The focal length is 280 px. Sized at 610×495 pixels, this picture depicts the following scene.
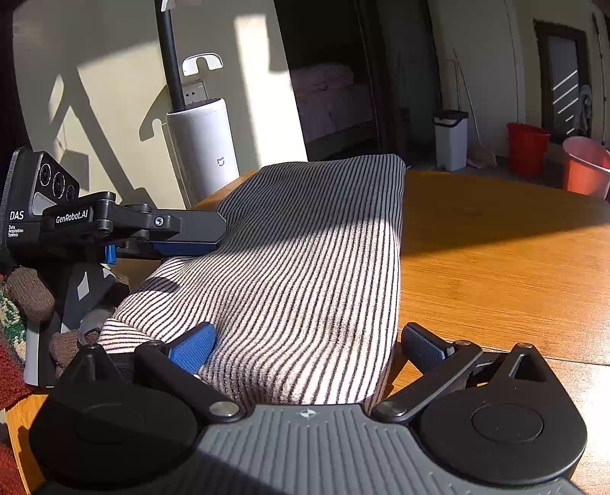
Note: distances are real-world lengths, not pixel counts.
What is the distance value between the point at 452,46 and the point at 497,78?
0.404 metres

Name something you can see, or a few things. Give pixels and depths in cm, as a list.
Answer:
- wooden table (496, 274): 16.9 cm
- striped garment (305, 259): 17.2 cm

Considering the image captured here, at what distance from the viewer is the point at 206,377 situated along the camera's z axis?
0.111 meters

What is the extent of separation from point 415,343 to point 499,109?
223.0cm

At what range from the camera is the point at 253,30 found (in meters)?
0.598

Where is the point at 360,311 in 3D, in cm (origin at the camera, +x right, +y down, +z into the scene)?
(2.6, 2.6, 13.8)

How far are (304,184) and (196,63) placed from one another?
18.32 inches

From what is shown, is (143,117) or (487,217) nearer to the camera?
(487,217)

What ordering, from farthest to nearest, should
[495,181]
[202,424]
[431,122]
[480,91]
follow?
[431,122], [480,91], [495,181], [202,424]

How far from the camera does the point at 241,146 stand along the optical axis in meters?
0.724

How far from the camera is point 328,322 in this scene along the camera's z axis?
0.136 meters

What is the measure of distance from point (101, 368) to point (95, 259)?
127 millimetres

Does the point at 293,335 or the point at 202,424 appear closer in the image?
the point at 202,424

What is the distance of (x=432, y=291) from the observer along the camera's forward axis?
0.173m

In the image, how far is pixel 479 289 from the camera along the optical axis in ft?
0.535

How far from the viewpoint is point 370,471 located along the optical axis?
4.0 centimetres

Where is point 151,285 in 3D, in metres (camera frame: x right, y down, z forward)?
(-0.104, 0.017, 0.167)

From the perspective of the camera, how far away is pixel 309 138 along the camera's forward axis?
5.735 ft
